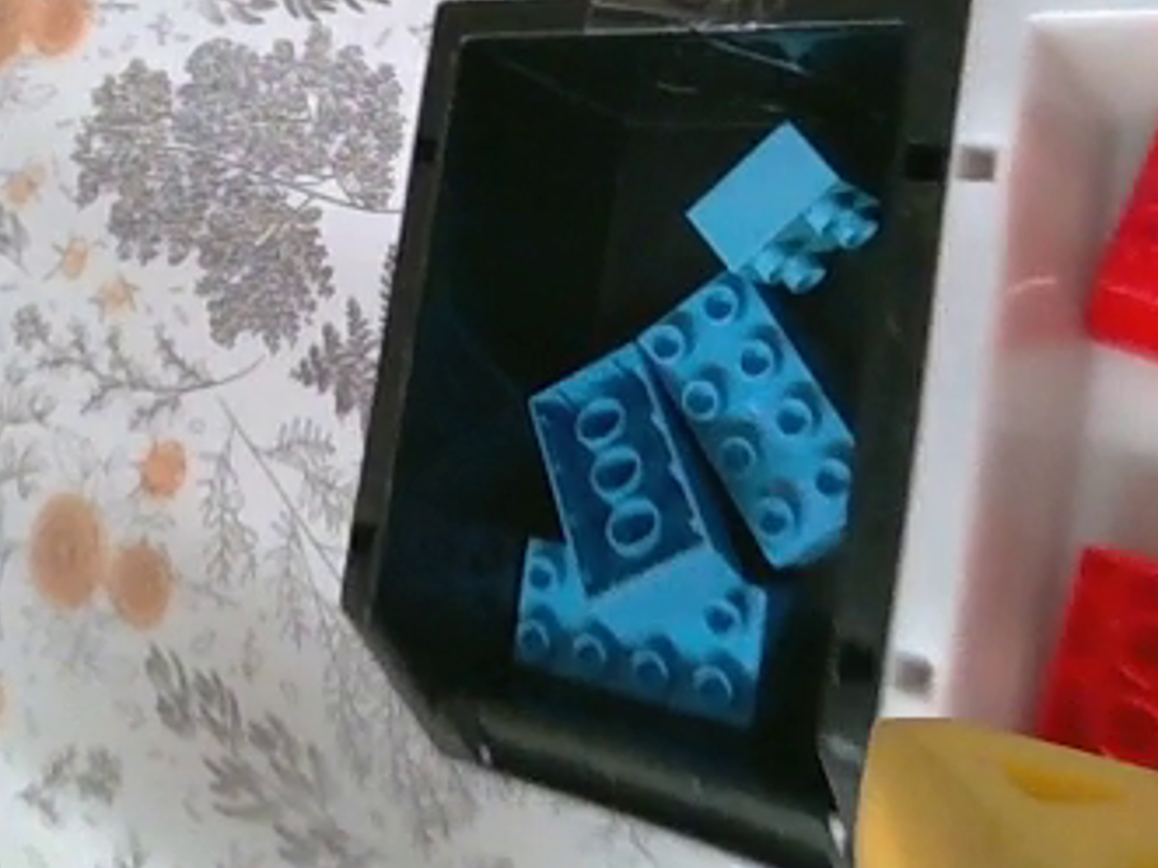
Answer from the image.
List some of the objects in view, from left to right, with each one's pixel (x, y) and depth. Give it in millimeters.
1. blue toy brick: [631, 491], 313 mm
2. blue toy brick: [687, 635], 315 mm
3. blue toy brick: [753, 411], 313 mm
4. blue toy brick: [778, 183], 306 mm

